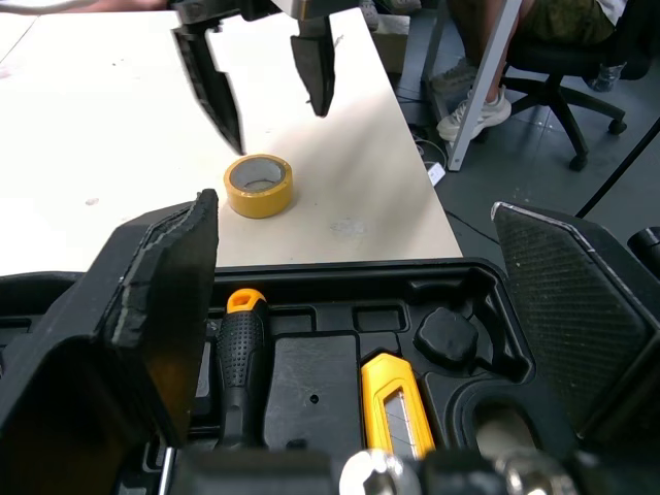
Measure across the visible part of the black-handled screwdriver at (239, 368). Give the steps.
Real span ≈ 2.5 cm
Opposite edges: (219, 368), (271, 368)
Span in pixels = 271 - 219 = 52 px
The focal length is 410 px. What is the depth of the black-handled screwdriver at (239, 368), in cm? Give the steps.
Depth = focal length × real span / span in pixels = 410 × 2.5 / 52 = 19.7 cm
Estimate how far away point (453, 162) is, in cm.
146.2
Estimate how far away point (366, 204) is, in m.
0.305
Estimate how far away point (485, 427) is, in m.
0.186
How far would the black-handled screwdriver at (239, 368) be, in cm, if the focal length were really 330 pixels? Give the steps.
Depth = focal length × real span / span in pixels = 330 × 2.5 / 52 = 15.9 cm
